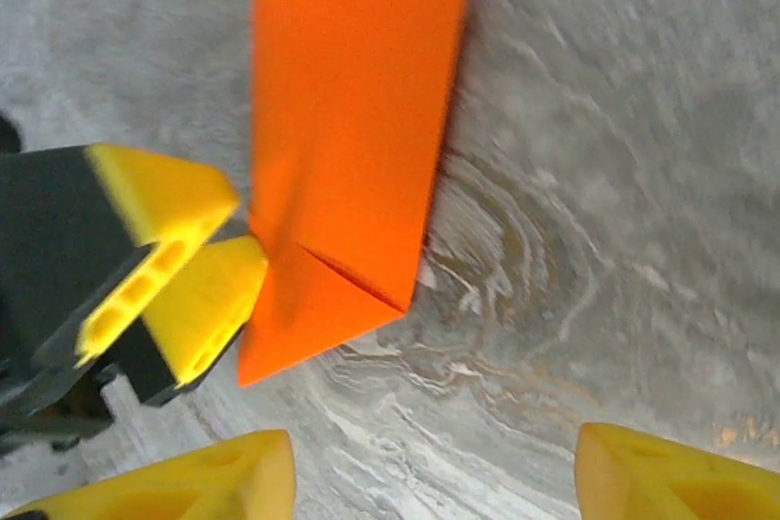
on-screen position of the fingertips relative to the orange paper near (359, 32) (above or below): below
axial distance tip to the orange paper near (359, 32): 4in
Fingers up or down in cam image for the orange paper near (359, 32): up
